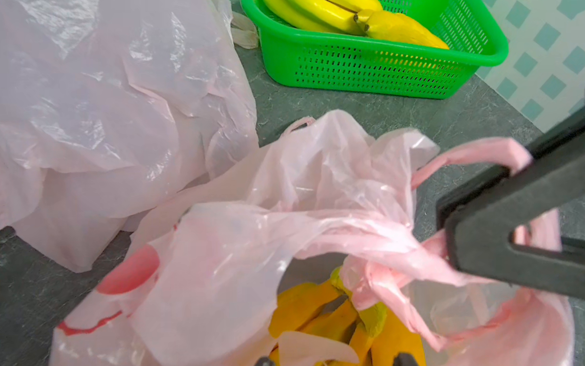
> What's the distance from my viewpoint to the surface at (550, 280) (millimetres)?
about 76 millimetres
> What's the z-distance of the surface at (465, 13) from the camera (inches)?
about 20.8 inches
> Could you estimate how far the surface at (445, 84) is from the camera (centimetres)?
about 47.2 centimetres
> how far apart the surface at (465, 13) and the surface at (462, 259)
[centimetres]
about 58.6 centimetres
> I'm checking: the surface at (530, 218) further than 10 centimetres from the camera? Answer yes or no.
no
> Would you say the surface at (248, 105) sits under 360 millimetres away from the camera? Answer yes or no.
yes
